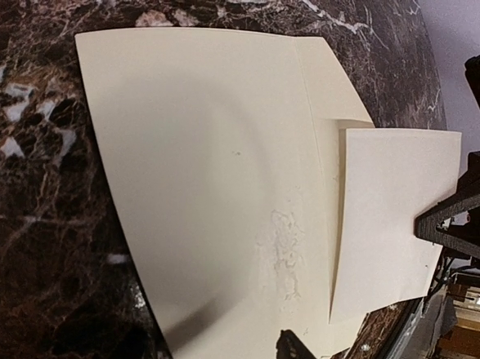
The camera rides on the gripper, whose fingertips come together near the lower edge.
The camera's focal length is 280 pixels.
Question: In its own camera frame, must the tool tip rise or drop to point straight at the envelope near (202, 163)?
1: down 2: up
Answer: 2

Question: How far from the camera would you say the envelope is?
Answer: 4 inches

